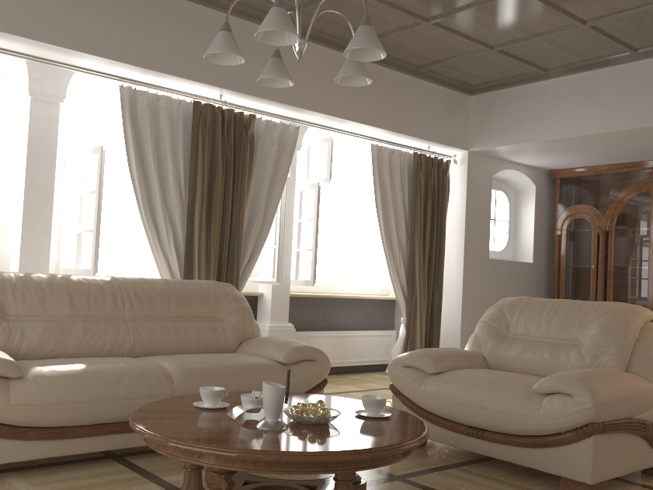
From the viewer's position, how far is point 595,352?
144 inches

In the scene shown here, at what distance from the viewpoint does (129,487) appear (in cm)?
296

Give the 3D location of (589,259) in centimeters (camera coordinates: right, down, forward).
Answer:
(281, 16, 740)

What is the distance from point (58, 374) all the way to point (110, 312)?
2.55 feet

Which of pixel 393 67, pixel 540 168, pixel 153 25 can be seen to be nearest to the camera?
pixel 153 25

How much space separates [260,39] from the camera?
8.38 feet

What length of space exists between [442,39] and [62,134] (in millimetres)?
3045

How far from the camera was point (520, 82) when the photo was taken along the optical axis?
644 centimetres

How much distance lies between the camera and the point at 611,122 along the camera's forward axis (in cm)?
580

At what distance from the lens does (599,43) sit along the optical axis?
17.8 feet

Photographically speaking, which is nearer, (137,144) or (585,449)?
(585,449)

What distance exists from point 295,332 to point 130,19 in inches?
115

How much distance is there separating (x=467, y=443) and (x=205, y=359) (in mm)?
1465

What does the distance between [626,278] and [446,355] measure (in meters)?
3.91

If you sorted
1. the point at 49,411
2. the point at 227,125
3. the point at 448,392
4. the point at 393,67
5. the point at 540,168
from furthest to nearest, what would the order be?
the point at 540,168
the point at 393,67
the point at 227,125
the point at 448,392
the point at 49,411

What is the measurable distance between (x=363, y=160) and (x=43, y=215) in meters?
3.61

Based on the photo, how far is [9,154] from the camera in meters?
4.92

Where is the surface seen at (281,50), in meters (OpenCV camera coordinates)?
(-0.35, -1.52, 5.39)

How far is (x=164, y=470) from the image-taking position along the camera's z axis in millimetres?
3245

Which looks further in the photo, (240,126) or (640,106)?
(640,106)

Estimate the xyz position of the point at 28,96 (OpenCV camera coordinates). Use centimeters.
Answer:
(-203, -101, 467)

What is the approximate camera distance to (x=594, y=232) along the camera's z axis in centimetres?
737

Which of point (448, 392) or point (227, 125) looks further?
point (227, 125)
